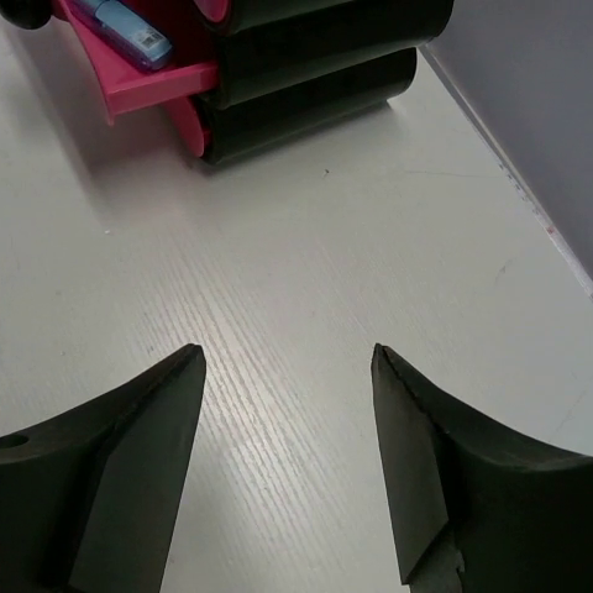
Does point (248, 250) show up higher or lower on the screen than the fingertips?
Higher.
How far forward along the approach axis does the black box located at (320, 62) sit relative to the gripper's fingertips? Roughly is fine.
0.24 m.
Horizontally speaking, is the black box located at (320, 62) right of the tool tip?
Yes.
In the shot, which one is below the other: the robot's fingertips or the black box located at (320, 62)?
The robot's fingertips.
